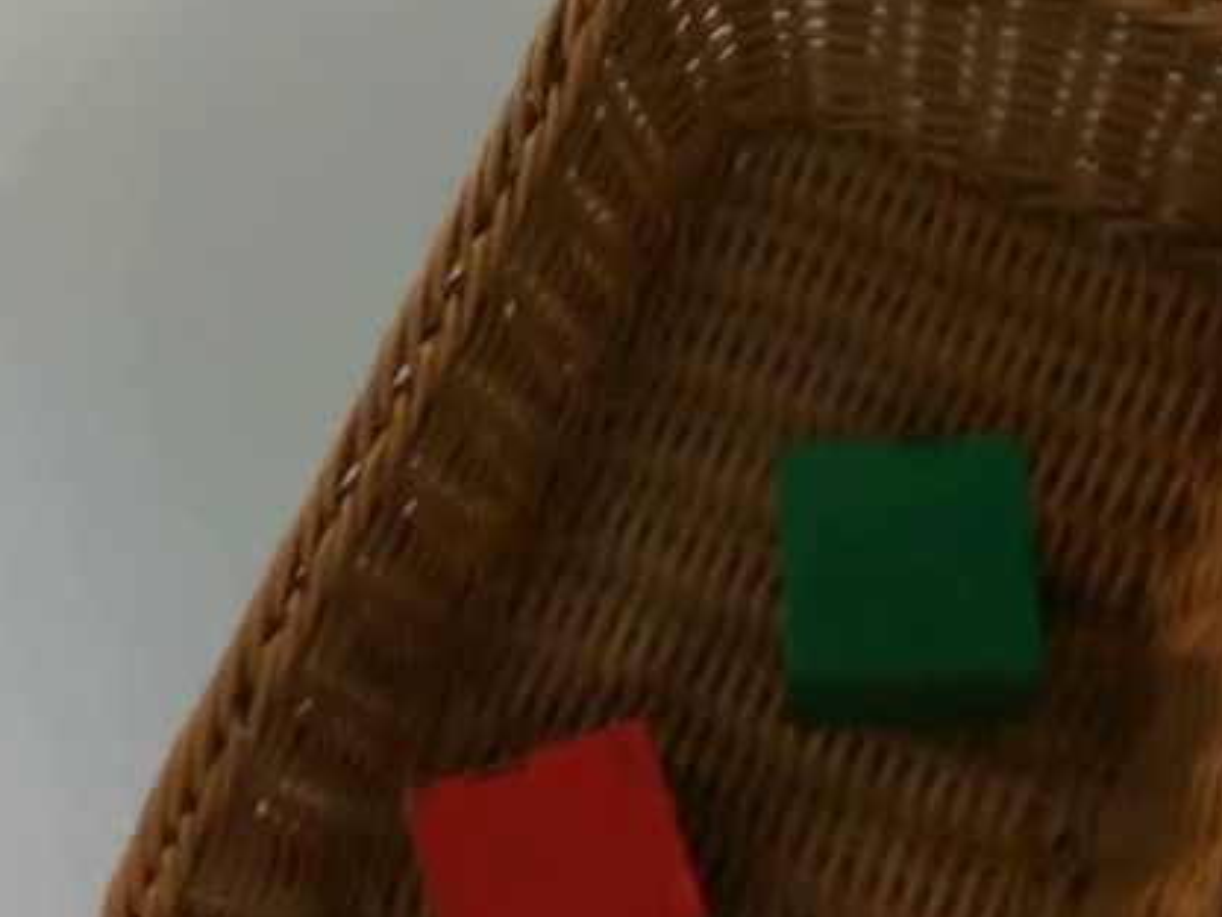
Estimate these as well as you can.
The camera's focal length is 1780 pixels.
Q: If this photo were flipped left-to-right, would the green cube near (x=906, y=536) appear to the right or left of the red cube near (x=553, y=856)?
(A) left
(B) right
A: (A) left
Q: If the photo were cut vertically halfway between the green cube near (x=906, y=536) and the red cube near (x=553, y=856), would the green cube near (x=906, y=536) be on the right or left piece?
(A) right
(B) left
A: (A) right
Q: If you swept your eyes down from the top edge of the picture, which of the green cube near (x=906, y=536) or the red cube near (x=553, y=856) would you come to first?
(A) the red cube
(B) the green cube
A: (B) the green cube
Q: Scanning this photo from top to bottom, which do you reach first, the green cube near (x=906, y=536) or the red cube near (x=553, y=856)?
(A) the green cube
(B) the red cube
A: (A) the green cube
